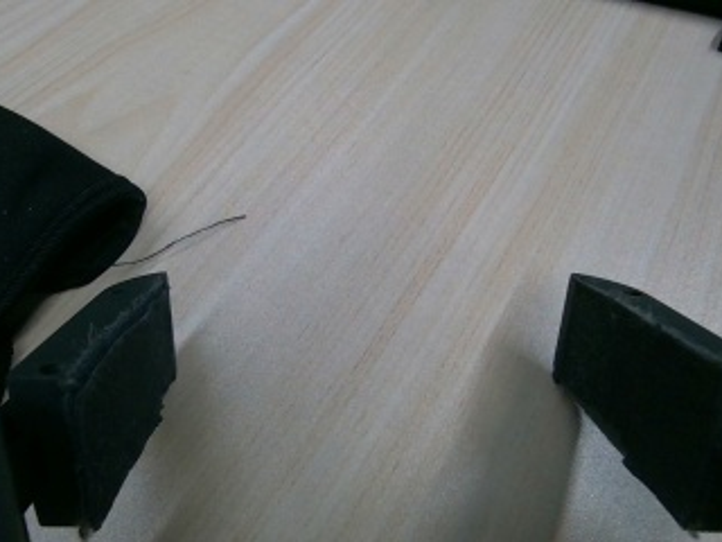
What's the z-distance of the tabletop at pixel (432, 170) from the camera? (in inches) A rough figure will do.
5
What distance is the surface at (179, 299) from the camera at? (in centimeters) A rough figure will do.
11
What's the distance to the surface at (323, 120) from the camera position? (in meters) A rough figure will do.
0.14
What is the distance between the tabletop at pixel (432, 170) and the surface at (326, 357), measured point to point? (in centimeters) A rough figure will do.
6
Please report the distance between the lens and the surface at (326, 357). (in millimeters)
107
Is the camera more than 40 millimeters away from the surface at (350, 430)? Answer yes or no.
Yes.
